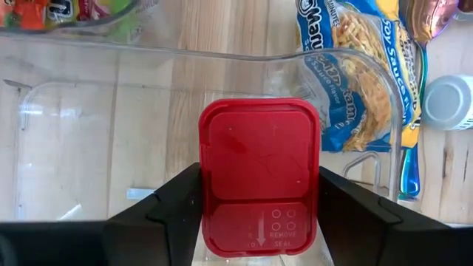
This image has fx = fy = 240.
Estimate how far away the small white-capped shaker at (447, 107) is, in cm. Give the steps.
Physical span ≈ 4.5 cm
Edge pixels: (447, 74), (447, 130)
Span in the image = 130 - 74 = 56 px
Depth = focal length * physical span / span in the image = 240 * 4.5 / 56 = 19.3 cm
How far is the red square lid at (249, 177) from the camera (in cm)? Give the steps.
Physical span ≈ 4.5 cm
Edge pixels: (201, 179), (318, 175)
Span in the image = sqrt((318 - 201)^2 + (179 - 175)^2) = 117 px
Depth = focal length * physical span / span in the image = 240 * 4.5 / 117 = 9.2 cm
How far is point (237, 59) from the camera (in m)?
0.20
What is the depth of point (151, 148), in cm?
20.4
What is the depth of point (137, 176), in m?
0.20
